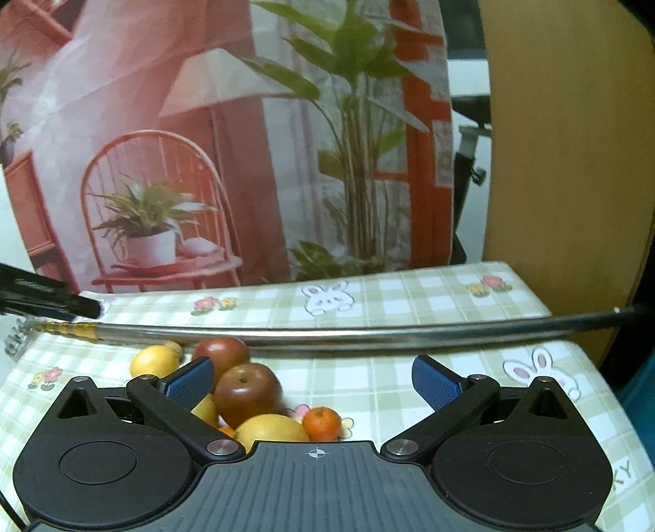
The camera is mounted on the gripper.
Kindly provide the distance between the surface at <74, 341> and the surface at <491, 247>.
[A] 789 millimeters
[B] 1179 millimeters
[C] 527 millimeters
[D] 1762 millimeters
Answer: [A] 789 millimeters
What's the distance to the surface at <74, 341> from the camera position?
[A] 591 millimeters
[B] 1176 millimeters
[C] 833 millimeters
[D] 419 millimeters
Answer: [D] 419 millimeters
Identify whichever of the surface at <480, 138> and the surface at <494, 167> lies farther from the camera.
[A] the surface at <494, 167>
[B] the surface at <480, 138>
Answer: [B] the surface at <480, 138>
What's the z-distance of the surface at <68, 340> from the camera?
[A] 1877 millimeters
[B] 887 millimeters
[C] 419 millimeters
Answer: [C] 419 millimeters
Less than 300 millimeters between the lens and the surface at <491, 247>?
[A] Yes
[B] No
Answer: [B] No
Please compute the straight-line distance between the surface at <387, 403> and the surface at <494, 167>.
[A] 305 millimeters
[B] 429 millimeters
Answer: [B] 429 millimeters
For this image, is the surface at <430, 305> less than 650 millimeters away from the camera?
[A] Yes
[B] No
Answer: [A] Yes
